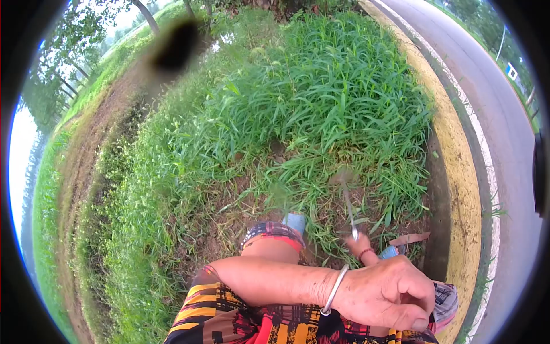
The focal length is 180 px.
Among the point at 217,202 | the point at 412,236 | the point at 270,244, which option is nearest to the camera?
the point at 270,244

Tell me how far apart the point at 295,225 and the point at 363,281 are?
0.571 metres

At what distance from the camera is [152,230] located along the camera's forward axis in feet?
3.075

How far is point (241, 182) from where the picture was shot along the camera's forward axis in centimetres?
88.8

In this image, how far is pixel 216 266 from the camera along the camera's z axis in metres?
0.235

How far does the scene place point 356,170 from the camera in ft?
2.218

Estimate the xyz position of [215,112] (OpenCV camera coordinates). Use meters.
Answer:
(-0.295, -0.284, 0.752)

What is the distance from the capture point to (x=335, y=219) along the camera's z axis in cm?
68.2

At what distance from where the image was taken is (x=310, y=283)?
0.532ft

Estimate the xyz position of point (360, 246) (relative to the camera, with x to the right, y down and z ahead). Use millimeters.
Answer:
(257, 230, 482)

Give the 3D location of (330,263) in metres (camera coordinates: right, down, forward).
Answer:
(0.207, 0.364, 0.625)

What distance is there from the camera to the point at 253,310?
0.690 ft

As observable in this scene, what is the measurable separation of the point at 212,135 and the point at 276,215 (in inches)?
20.06

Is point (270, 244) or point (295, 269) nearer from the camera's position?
point (295, 269)

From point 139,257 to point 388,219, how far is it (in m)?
1.398

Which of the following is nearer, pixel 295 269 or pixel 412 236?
pixel 295 269

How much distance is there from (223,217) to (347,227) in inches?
23.29

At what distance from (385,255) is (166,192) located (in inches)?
52.83

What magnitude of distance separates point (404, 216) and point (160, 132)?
2.018 metres

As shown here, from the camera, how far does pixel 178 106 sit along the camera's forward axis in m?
1.497

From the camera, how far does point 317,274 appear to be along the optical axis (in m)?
0.169

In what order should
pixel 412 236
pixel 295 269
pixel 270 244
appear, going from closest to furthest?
pixel 295 269, pixel 270 244, pixel 412 236

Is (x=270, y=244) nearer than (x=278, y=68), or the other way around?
(x=270, y=244)
